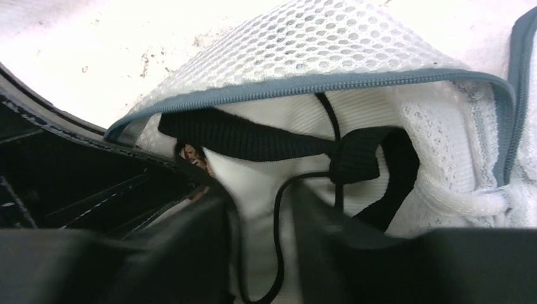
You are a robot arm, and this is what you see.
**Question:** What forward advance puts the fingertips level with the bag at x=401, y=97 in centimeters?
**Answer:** That'd be 1.9 centimeters.

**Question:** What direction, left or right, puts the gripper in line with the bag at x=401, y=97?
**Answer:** Right.

